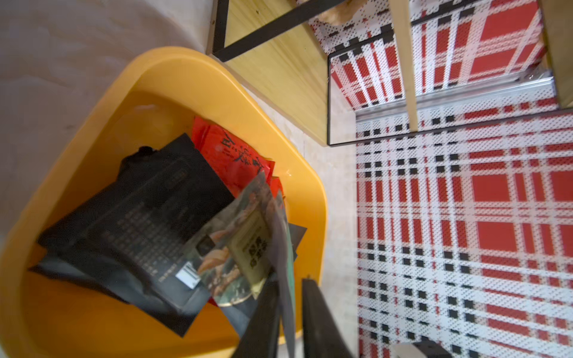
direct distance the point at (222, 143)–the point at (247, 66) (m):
0.111
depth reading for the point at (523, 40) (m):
0.415
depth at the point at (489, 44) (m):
0.431
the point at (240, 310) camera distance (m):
0.130
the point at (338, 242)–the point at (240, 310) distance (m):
0.396
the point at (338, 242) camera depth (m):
0.488
